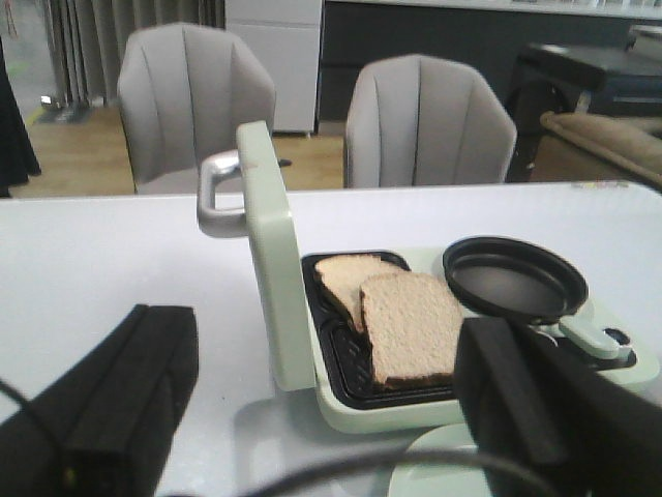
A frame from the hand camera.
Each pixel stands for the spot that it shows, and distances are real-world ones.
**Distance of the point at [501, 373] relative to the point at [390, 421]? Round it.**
0.38 metres

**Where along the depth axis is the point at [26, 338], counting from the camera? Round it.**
0.56 metres

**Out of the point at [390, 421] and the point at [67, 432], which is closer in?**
the point at [67, 432]

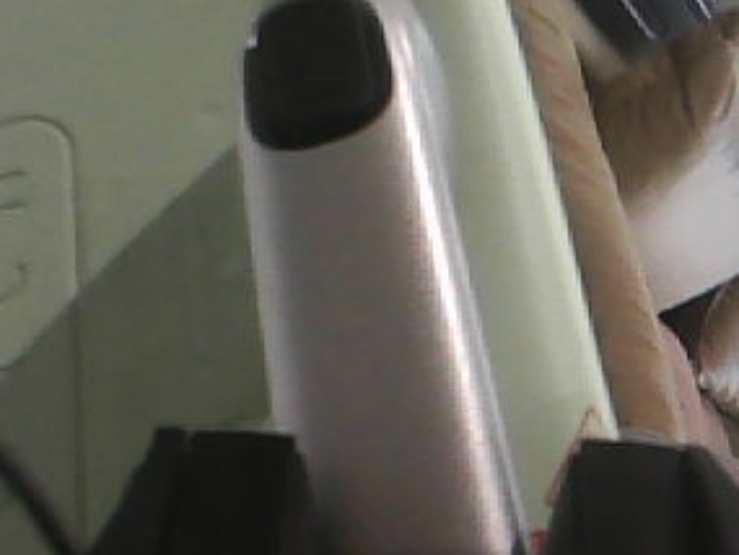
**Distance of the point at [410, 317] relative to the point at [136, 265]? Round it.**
0.05 metres

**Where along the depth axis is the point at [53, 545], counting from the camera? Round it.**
0.11 metres

